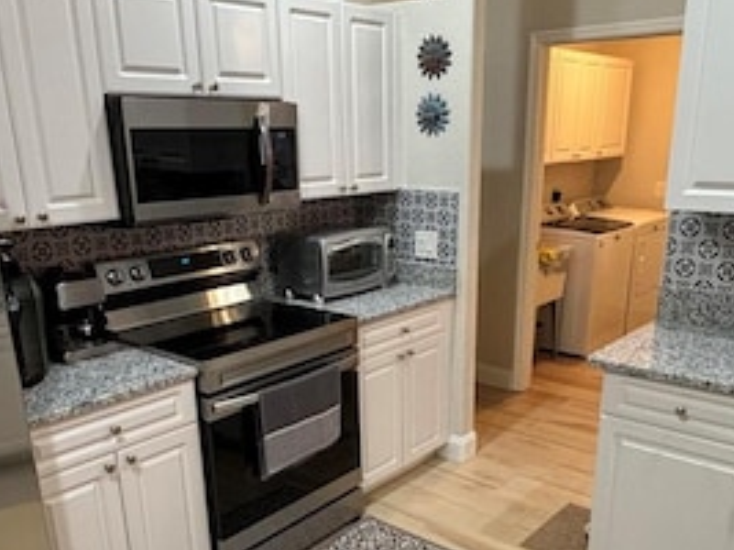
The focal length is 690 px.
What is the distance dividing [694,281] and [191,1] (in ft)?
6.70

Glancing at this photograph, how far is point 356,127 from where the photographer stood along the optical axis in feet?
10.4

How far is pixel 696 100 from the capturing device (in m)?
2.33

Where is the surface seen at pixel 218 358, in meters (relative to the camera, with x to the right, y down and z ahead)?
(-0.49, 0.30, 2.27)

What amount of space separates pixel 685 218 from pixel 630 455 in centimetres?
93

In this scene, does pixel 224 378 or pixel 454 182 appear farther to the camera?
pixel 454 182

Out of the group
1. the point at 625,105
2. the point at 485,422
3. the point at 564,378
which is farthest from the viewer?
the point at 625,105

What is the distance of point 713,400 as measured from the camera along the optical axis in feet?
6.64

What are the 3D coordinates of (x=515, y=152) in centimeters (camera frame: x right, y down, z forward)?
(90, -69, 430)

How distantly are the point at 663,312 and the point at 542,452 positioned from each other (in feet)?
4.12

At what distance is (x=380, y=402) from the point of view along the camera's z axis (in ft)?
9.78

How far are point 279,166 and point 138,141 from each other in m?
0.58

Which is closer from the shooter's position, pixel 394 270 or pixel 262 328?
pixel 262 328

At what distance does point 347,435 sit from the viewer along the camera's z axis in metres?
2.78

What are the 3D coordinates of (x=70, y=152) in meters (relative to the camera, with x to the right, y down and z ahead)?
(-0.93, -0.36, 2.25)

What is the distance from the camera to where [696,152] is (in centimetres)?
235

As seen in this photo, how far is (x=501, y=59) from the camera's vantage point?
169 inches

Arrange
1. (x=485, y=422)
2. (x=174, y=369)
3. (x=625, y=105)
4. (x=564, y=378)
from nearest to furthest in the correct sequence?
(x=174, y=369)
(x=485, y=422)
(x=564, y=378)
(x=625, y=105)

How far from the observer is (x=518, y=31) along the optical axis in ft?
13.9

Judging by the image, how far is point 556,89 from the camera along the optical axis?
16.0 feet

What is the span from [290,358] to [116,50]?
115 centimetres

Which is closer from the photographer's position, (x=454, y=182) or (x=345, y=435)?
(x=345, y=435)

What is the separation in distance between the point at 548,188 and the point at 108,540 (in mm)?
4411
